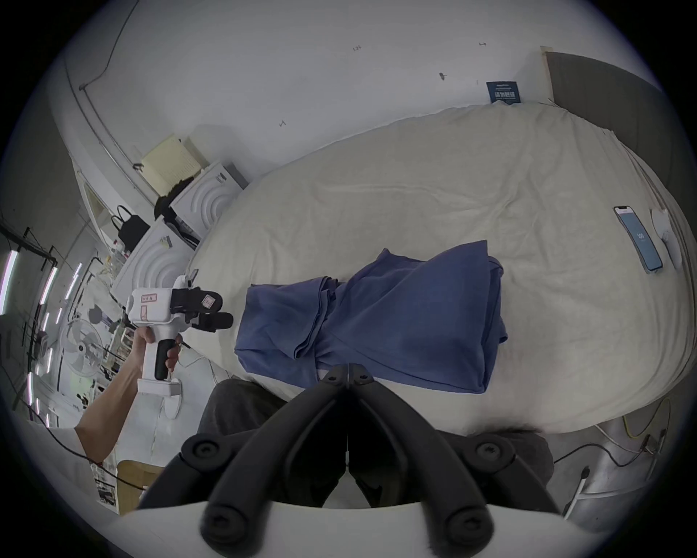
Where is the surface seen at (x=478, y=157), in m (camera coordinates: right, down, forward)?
(0.301, -0.283, 0.361)

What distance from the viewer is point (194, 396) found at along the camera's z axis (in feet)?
3.730

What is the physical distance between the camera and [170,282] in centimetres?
94.3

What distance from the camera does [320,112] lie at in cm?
93.5

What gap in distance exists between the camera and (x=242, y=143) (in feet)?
3.906

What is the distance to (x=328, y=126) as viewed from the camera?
1.007 meters

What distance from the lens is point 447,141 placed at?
1.489 ft

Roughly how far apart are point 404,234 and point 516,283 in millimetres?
191

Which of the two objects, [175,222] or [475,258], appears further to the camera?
[175,222]

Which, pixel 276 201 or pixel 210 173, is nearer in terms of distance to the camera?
pixel 276 201

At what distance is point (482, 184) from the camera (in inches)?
12.35

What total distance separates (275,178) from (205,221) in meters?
0.627

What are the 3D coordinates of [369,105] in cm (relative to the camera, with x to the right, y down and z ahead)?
(11.0, -93.1, 84.7)

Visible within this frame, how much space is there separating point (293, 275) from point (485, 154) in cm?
52.0

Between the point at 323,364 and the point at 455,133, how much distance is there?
0.702 meters

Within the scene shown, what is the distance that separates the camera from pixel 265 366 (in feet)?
0.995

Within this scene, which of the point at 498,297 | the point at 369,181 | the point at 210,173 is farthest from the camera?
the point at 210,173

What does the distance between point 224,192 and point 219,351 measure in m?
1.328

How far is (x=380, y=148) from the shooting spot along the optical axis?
0.606m

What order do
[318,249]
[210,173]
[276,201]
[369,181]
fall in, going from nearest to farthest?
[318,249], [369,181], [276,201], [210,173]

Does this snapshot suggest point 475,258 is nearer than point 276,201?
Yes

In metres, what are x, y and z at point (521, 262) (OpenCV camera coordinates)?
(0.232, -0.023, 0.213)

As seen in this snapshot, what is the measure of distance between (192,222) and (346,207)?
121.4 cm
